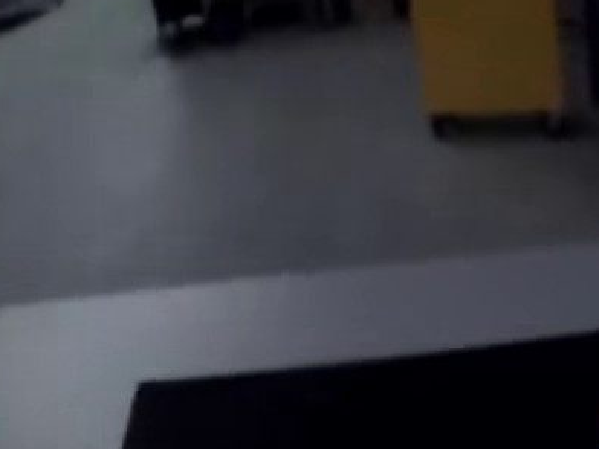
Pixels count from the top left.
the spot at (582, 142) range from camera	4.42 metres
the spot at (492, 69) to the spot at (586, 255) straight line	3.46 metres
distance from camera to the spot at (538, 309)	0.95 metres
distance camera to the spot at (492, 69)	4.35 metres
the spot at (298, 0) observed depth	7.00 metres
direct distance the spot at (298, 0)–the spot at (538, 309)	6.38 metres
